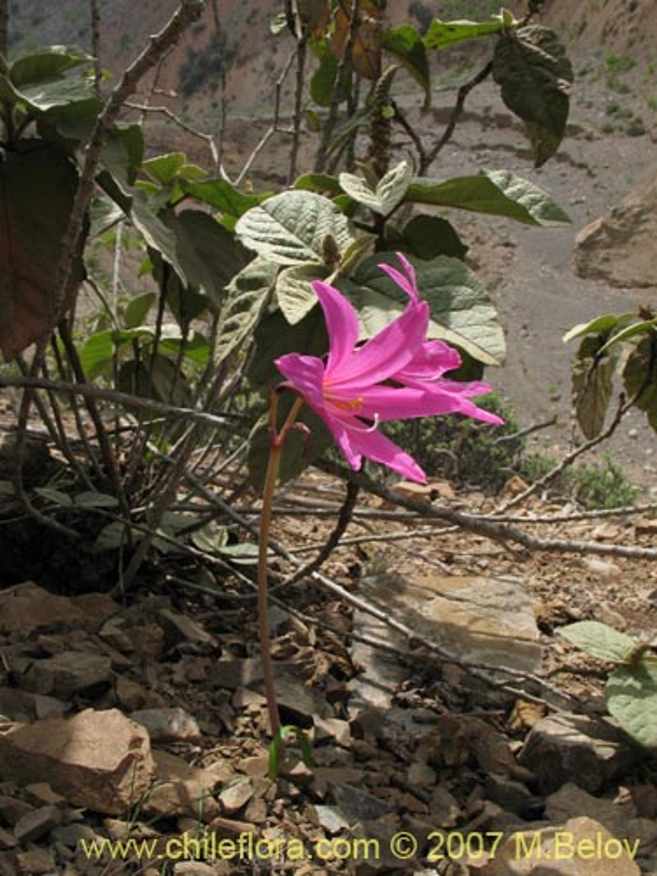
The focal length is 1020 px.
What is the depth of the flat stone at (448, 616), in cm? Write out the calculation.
Edges: (356, 617), (541, 645)
True size ~ 30.7 cm
Size in pixels = sqrt((541 - 356)**2 + (645 - 617)**2) = 187 px
Depth = focal length * true size / size in pixels = 1020 * 30.7 / 187 = 167.5 cm
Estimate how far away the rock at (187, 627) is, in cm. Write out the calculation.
Edges: (159, 620), (214, 642)
True size ~ 7.9 cm
Size in pixels = sqrt((214 - 159)**2 + (642 - 620)**2) = 59 px
Depth = focal length * true size / size in pixels = 1020 * 7.9 / 59 = 136.6 cm
